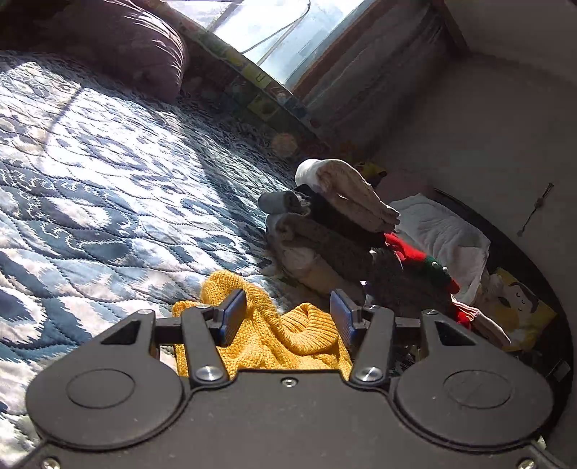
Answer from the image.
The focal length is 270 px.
farther from viewpoint the surface at x=246, y=33 vs the surface at x=294, y=94:
The surface at x=294, y=94
farther from lens, the surface at x=463, y=201 or the surface at x=370, y=201:
The surface at x=463, y=201
depth to the surface at x=319, y=221:
48.7 cm
camera-to-surface at x=222, y=175 distance:
68.5 cm
sensor-to-surface at x=225, y=13 distance:
115.5 cm
direct distance the surface at x=294, y=94–the surface at x=370, y=201:
138.4 cm
